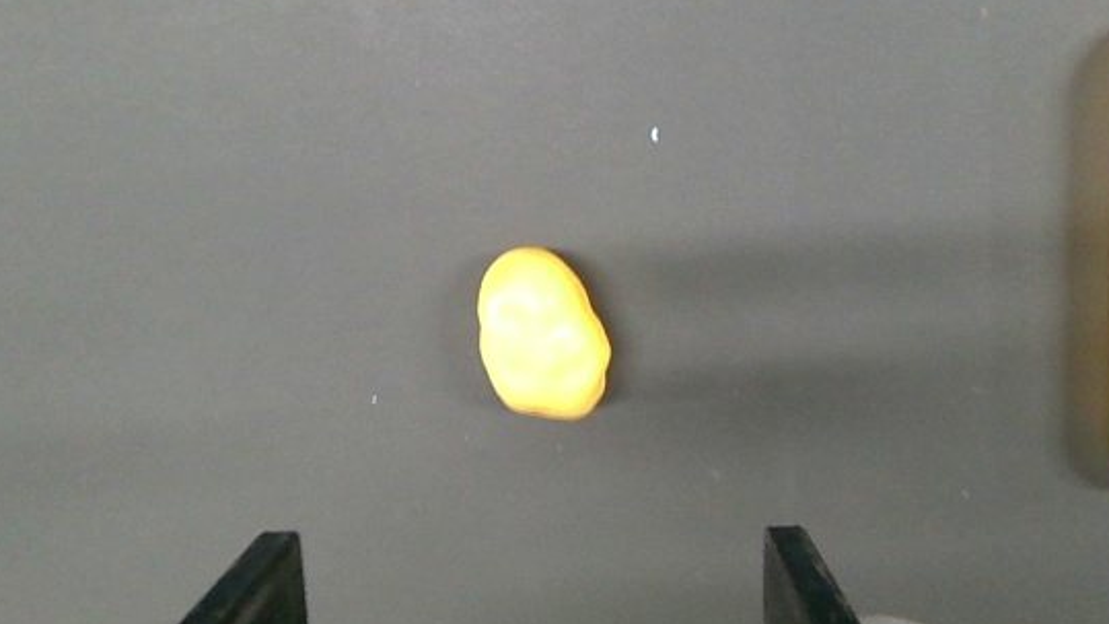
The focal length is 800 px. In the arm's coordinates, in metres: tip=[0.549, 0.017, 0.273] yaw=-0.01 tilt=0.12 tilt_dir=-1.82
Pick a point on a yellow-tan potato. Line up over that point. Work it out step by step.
Yellow-tan potato: pixel (540, 336)
Where the gripper would land: (580, 299)
Error right in the picture ≈ -0.021 m
Error up in the picture ≈ -0.016 m
Picture right, in the arm's axes = (cos(yaw), sin(yaw)) = (cos(-0.01), sin(-0.01)) = (1.000, -0.010)
Picture up, in the arm's axes = (-sin(yaw), cos(yaw)) = (0.010, 1.000)
Move = error right · picture right + error up · picture up = -0.021 · (1.000, -0.010) + (-0.016) · (0.010, 1.000) = (-0.021, -0.016) m
New position = tip + move = (0.549, 0.017) + (-0.021, -0.016) = (0.528, 0.001) m
Distance to move = √((-0.021)² + (-0.016)²) = 0.026 m
Lined up before moving (within 0.02 m)? 0.026 ≥ 0.02, so no
